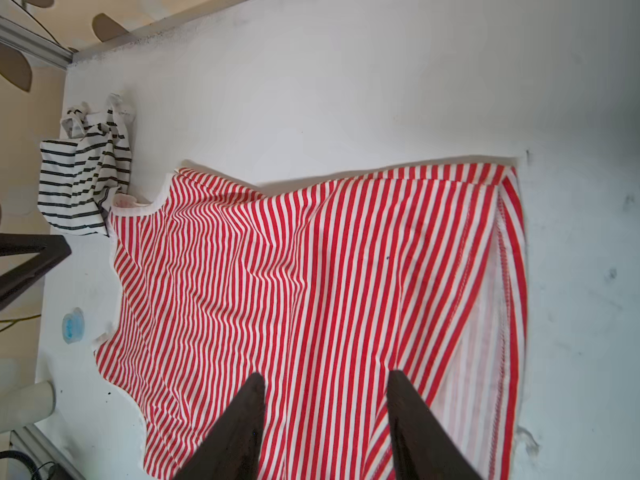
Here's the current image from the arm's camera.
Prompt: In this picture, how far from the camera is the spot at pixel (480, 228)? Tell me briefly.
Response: Close to 21.1 cm.

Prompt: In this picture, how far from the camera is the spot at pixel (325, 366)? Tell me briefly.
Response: Close to 26.9 cm.

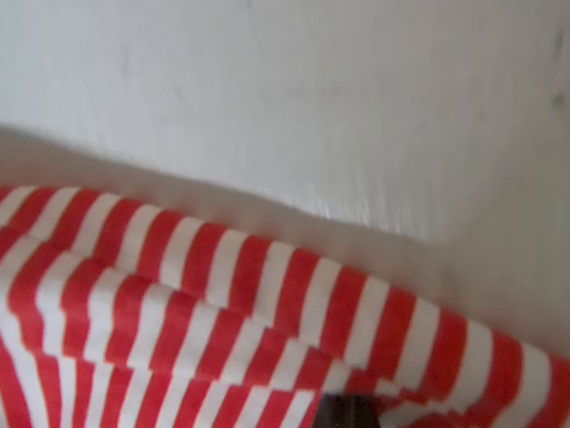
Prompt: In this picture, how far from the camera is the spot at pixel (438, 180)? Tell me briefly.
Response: Close to 6.9 cm.

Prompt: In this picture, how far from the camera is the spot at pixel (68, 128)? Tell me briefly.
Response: Close to 9.3 cm.

